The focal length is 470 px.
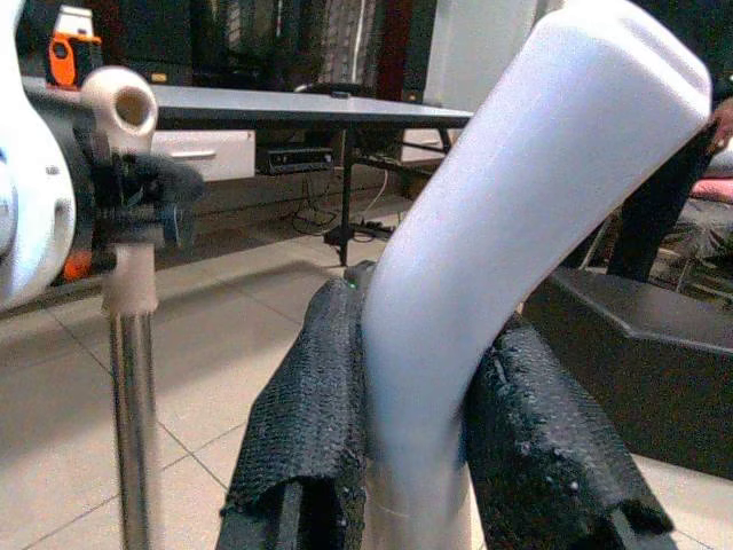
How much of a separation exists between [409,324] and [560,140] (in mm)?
34

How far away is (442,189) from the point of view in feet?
0.229

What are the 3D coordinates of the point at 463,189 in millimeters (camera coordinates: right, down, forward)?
(14, -12, 67)

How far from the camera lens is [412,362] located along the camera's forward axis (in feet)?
0.240

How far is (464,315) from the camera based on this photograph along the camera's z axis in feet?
0.227

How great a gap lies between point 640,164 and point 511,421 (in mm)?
39

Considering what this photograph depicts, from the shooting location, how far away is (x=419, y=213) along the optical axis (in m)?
0.073

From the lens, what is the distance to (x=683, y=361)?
0.880 m

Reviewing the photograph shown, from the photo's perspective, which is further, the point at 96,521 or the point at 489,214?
the point at 96,521

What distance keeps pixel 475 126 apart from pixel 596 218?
0.071ft

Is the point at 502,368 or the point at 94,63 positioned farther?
the point at 94,63

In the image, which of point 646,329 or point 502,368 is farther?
point 646,329

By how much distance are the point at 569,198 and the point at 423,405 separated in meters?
0.038

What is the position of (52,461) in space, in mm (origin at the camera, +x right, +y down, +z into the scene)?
(-563, 341, 830)

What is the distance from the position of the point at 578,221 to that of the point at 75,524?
0.919m

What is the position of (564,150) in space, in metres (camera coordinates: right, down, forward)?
(0.026, -0.016, 0.061)

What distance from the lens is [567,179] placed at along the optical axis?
6.2cm

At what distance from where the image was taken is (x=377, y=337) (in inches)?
3.02

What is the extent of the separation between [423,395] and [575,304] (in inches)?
42.01

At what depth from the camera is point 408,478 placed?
3.07 inches

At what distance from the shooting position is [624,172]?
6.2 centimetres
